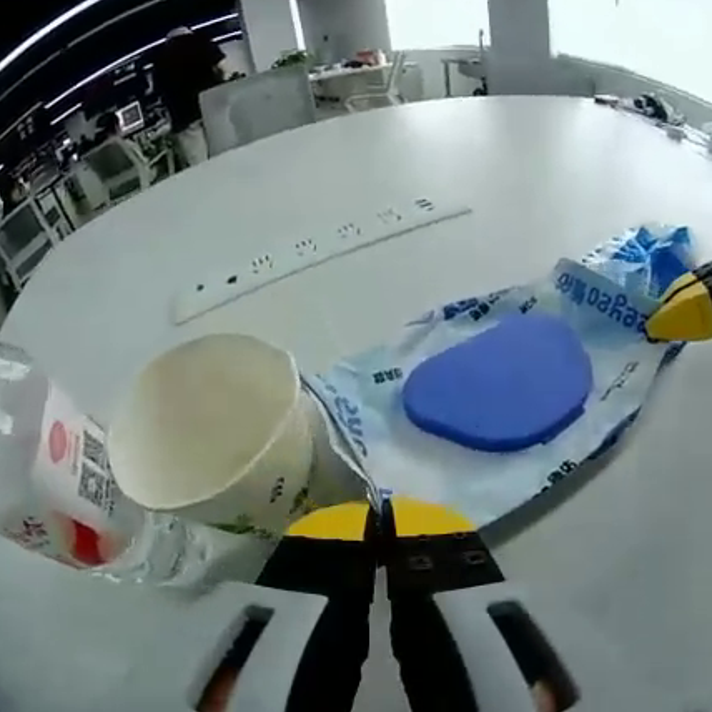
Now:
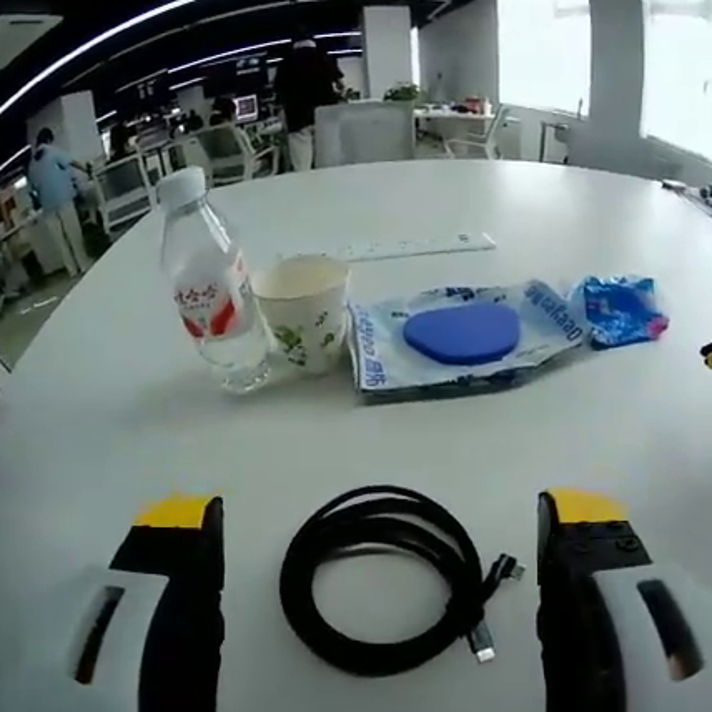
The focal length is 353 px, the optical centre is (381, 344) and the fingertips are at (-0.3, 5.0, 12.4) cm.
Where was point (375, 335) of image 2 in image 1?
[365, 430]
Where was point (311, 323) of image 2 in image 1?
[263, 503]
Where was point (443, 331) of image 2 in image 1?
[475, 392]
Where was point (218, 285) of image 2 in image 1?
[35, 513]
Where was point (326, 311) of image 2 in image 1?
[281, 477]
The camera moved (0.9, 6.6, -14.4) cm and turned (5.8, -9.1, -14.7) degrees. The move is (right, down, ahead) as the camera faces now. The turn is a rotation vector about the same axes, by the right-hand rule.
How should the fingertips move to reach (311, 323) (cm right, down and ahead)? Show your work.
Same point in image 1: (263, 503)
Lens distortion: significant, but it mostly cancels in the depth
Without the rotation = (263, 503) rotated by (-5.8, 9.1, 14.7) degrees = (278, 510)
Disparity in y = 510 − 323 = 187 px
Pixels from centre = 510 − 344 = 166 px
Depth = (focal length × move down − pixels from centre × move ahead) / disparity = (353 × 6.6 − 166 × (-14.4)) / 187 = (2329.8 − (-2390.4)) / 187 = 4720.2 / 187 = 25.2 cm
Right of the camera = (x − centre x) × depth / focal length = (311 − 381) × 25.2 / 353 = -5.0 cm
Down from the camera = (y − centre y) × depth / focal length = (323 − 344) × 25.2 / 353 = -1.5 cm
Offset = (right, down, depth) − fingertips = (-5.0, -1.5, 25.2) − (-0.3, 5.0, 12.4) = (-4.7, -6.5, 12.8) cm
Would closing now pinch that exact spot? no
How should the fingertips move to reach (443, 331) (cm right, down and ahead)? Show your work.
Same point in image 1: (475, 392)
Lens distortion: small
Without the rotation = (475, 392) rotated by (-5.8, 9.1, 14.7) degrees = (519, 464)
Disparity in y = 464 − 331 = 133 px
Pixels from centre = 464 − 344 = 120 px
Depth = (focal length × move down − pixels from centre × move ahead) / disparity = (353 × 6.6 − 120 × (-14.4)) / 133 = (2329.8 − (-1728)) / 133 = 4057.8 / 133 = 30.5 cm
Right of the camera = (x − centre x) × depth / focal length = (443 − 381) × 30.5 / 353 = 5.4 cm
Down from the camera = (y − centre y) × depth / focal length = (331 − 344) × 30.5 / 353 = -1.1 cm
Offset = (right, down, depth) − fingertips = (5.4, -1.1, 30.5) − (-0.3, 5.0, 12.4) = (5.7, -6.1, 18.1) cm
Would closing now pinch that exact spot? no
